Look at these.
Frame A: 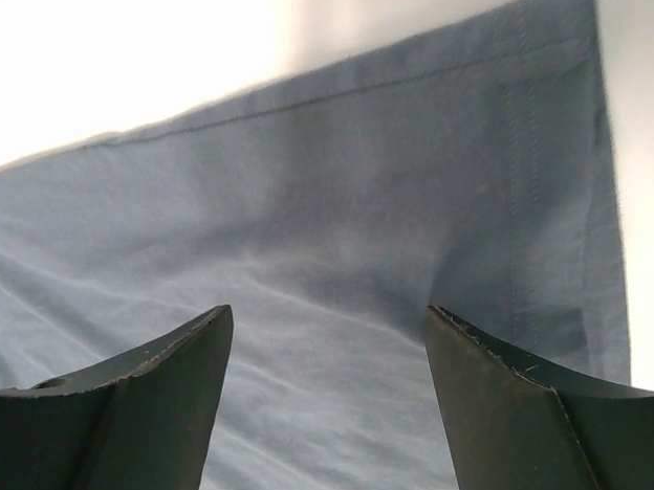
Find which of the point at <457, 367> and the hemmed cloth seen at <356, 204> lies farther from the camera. the hemmed cloth seen at <356, 204>
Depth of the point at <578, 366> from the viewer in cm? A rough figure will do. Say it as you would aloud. sixteen centimetres
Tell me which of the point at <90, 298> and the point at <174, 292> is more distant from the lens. the point at <90, 298>
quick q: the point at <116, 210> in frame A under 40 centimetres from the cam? yes
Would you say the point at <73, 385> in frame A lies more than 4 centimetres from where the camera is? yes
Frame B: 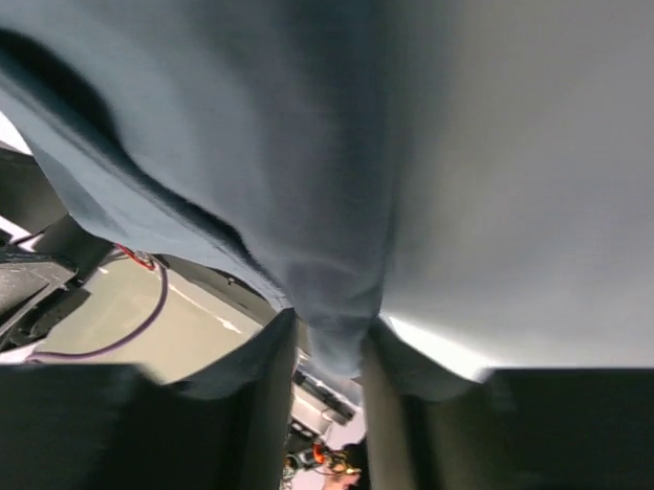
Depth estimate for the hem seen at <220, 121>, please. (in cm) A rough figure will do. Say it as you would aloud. twelve centimetres
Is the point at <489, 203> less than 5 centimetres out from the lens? no
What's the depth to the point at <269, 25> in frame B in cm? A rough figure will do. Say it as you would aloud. nine centimetres
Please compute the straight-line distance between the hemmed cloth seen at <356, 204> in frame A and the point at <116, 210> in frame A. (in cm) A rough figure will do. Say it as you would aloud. fourteen centimetres
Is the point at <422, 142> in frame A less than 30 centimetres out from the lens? yes
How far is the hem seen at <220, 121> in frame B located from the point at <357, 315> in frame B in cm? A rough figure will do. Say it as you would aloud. eight centimetres
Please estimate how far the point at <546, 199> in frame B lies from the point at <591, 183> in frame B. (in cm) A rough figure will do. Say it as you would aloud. one centimetre
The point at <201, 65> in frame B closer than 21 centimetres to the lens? yes
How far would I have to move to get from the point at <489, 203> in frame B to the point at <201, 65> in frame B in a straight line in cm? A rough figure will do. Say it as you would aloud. nine centimetres
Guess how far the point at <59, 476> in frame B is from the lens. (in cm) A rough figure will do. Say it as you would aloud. four centimetres
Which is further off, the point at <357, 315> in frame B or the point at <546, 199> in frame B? the point at <357, 315> in frame B
